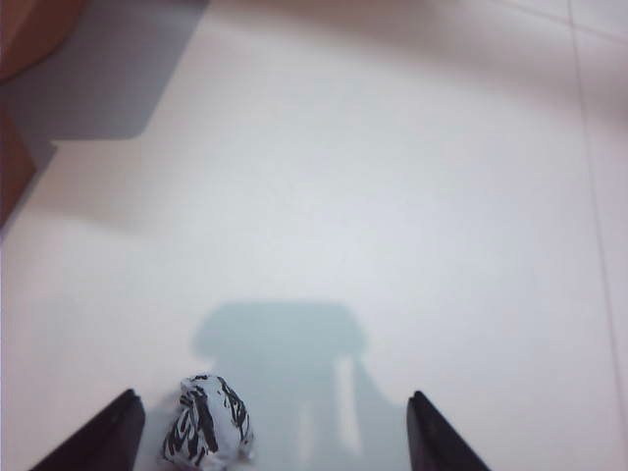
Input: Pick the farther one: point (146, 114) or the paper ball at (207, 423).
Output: Point (146, 114).
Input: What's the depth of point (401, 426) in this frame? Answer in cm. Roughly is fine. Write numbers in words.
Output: Twenty-three centimetres.
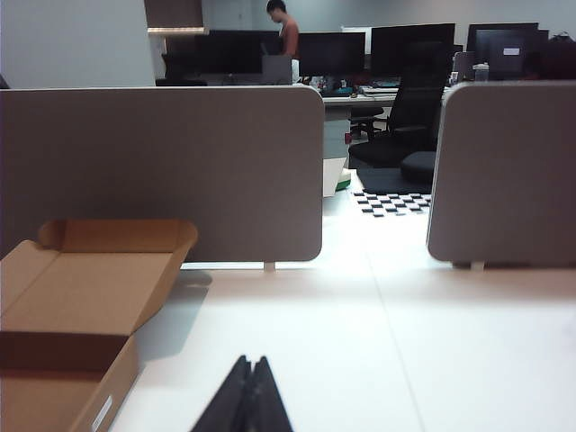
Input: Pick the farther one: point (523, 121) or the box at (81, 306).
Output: Point (523, 121).
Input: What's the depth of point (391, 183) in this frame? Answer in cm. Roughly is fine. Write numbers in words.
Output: One hundred thirty-one centimetres.
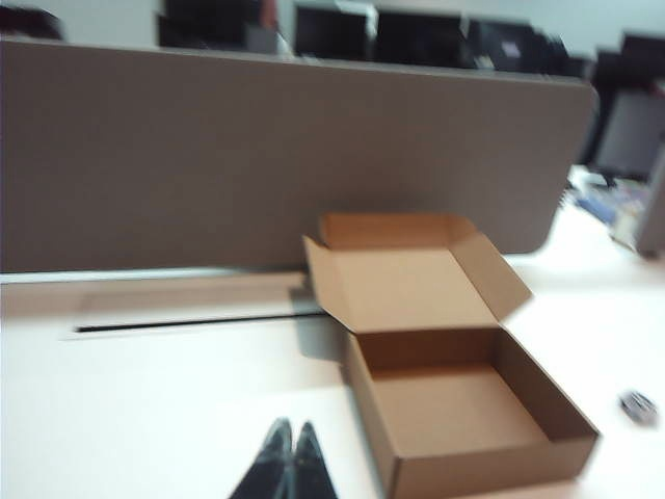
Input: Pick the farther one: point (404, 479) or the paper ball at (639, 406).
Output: The paper ball at (639, 406).
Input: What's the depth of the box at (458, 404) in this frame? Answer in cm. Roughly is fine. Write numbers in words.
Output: Fifty-five centimetres.
